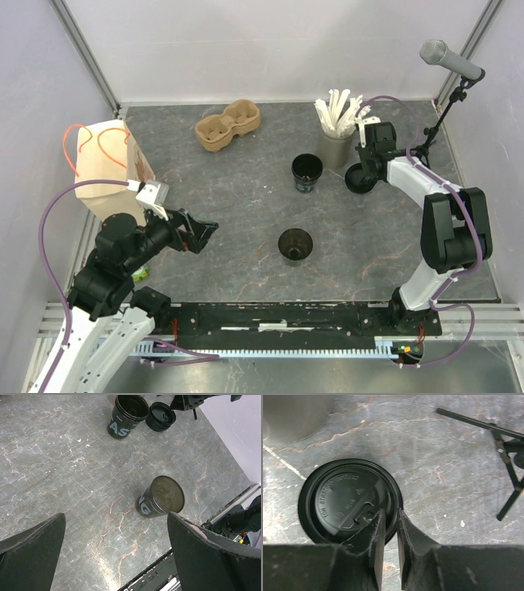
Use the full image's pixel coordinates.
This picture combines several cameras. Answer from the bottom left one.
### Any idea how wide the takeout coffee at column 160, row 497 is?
Roughly 103 mm.

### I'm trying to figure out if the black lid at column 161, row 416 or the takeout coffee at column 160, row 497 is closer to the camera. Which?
The takeout coffee.

